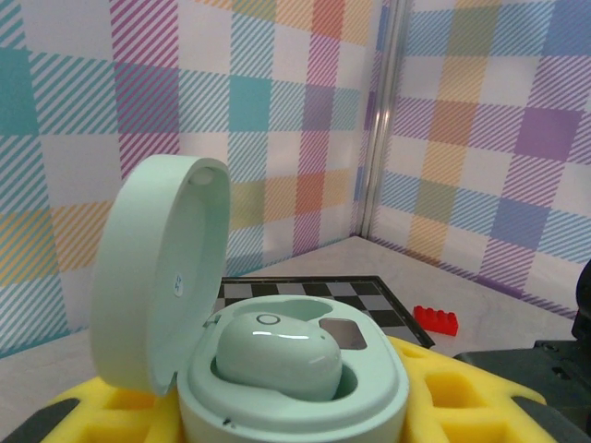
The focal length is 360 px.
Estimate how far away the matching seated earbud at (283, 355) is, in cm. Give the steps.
Physical span ≈ 2.1 cm
Edge pixels: (219, 339), (341, 370)
Span in the image = √((341 − 219)² + (370 − 339)²) = 126 px
Distance from the camera = focal length × physical span / span in the image = 360 × 2.1 / 126 = 6.0 cm
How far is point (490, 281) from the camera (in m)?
0.773
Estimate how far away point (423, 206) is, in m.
0.854
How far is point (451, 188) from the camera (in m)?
0.801
